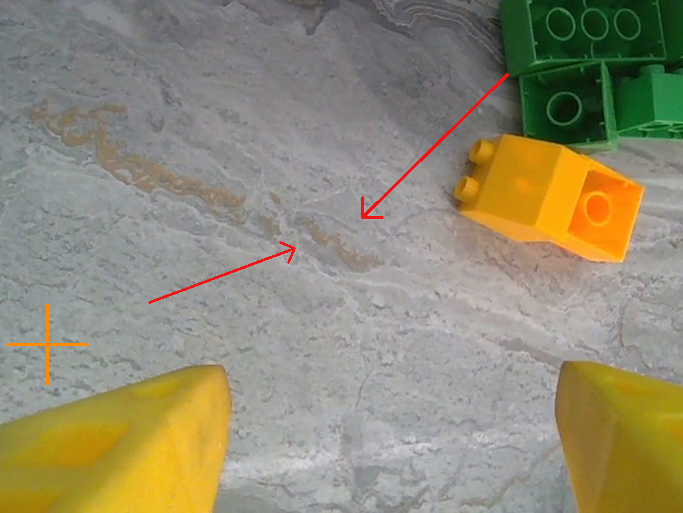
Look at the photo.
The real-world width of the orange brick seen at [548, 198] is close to 3.4 cm.
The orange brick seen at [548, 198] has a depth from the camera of 17.8 cm.
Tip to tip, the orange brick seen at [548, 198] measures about 6.7 cm.
